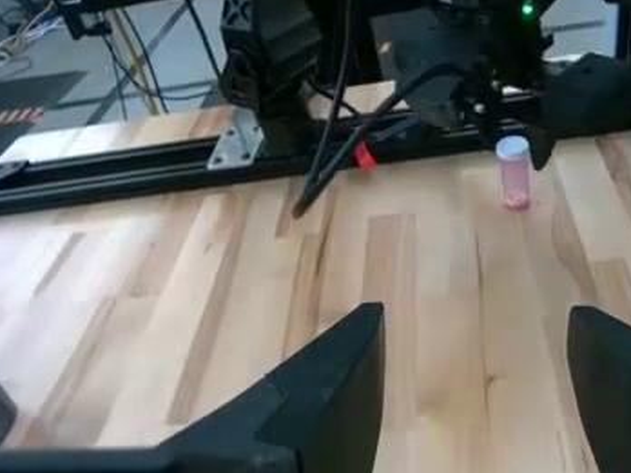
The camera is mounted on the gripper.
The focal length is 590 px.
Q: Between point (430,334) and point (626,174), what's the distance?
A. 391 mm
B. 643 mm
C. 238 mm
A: C
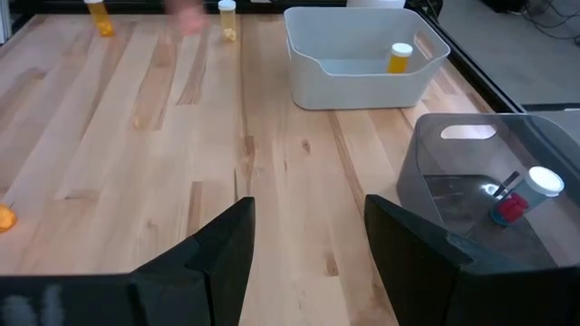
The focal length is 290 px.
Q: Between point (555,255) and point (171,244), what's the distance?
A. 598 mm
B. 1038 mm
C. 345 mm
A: C
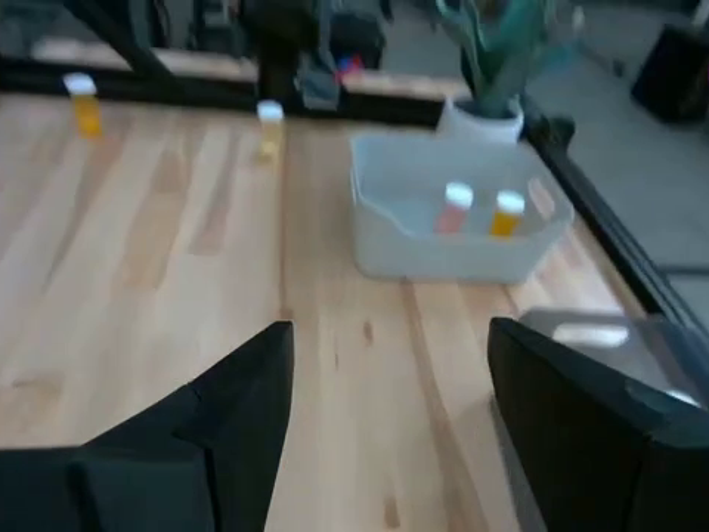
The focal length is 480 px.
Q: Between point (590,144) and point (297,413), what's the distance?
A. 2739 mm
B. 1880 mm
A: A
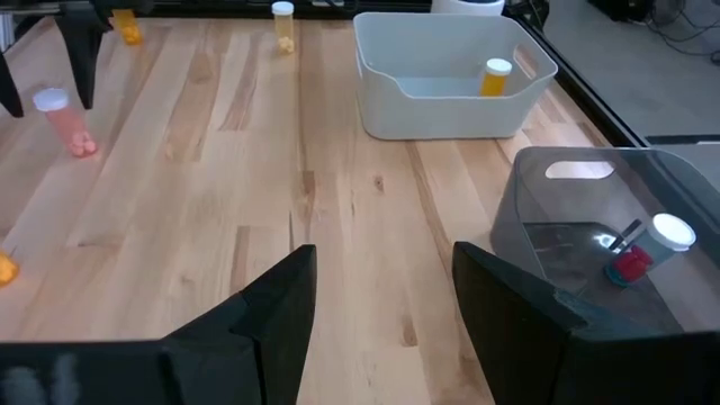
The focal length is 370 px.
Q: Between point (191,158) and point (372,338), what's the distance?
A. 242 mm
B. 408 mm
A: A
